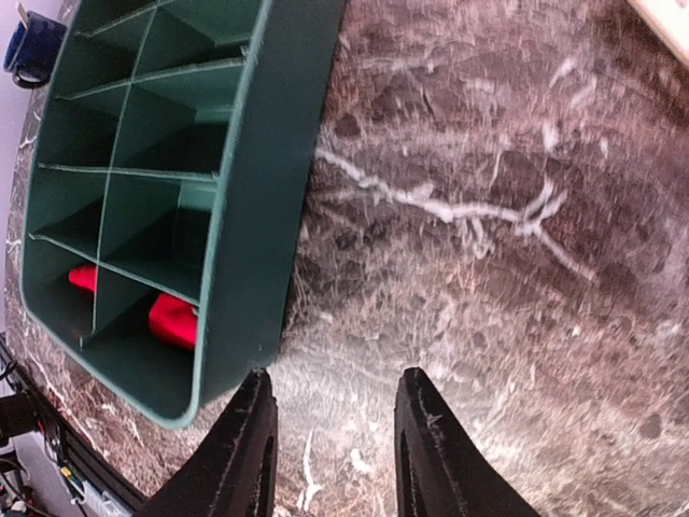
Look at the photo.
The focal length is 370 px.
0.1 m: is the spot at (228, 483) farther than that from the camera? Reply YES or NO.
NO
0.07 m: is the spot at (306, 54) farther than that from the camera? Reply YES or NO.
YES
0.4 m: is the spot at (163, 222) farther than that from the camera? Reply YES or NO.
NO
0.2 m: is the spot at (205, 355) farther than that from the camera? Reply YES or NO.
NO
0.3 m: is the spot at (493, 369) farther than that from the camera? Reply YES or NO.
NO
